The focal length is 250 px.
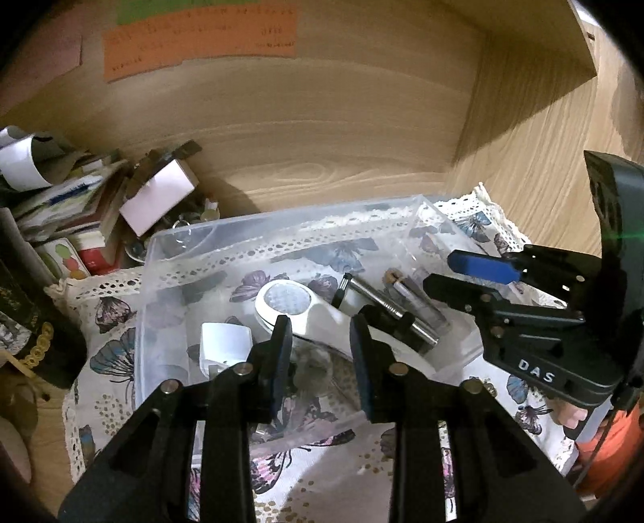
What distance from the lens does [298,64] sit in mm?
208

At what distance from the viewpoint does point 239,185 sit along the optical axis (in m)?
0.284

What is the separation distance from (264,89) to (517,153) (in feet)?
1.222

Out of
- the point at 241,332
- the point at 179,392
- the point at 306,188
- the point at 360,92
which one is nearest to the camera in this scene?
the point at 179,392

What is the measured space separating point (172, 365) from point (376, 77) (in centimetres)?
37.8

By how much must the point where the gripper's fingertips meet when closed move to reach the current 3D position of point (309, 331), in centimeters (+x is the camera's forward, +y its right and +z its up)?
(3.6, -0.8, -1.4)

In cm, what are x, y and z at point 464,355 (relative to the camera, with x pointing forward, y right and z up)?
(19.1, 13.2, -8.8)

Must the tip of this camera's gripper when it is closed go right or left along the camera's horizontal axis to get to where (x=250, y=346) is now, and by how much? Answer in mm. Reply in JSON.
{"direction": "left", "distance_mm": 49}

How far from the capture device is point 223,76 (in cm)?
18.7

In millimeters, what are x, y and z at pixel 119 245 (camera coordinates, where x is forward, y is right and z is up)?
(175, -190, 14)

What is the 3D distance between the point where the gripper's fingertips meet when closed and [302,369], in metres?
0.062

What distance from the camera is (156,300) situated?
133 mm

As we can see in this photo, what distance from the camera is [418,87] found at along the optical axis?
0.900 feet

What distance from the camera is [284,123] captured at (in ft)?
0.835

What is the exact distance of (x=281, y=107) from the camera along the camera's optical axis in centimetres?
23.9

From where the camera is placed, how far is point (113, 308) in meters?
0.163

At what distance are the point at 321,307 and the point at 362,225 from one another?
159 mm

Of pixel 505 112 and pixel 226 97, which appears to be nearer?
pixel 226 97

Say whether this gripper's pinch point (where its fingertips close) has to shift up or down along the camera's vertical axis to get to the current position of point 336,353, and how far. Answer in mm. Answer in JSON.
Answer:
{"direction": "down", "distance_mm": 33}

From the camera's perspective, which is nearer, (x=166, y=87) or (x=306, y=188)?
(x=166, y=87)

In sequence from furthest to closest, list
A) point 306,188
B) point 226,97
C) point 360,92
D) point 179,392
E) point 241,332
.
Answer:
point 306,188
point 360,92
point 226,97
point 241,332
point 179,392

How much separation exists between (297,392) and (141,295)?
0.405 ft

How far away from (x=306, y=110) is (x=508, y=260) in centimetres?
25.7

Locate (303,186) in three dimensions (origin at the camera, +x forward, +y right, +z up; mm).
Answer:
(325, -25, 100)

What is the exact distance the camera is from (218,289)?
220mm

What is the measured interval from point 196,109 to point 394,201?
9.00 inches

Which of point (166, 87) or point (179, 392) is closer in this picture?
point (179, 392)
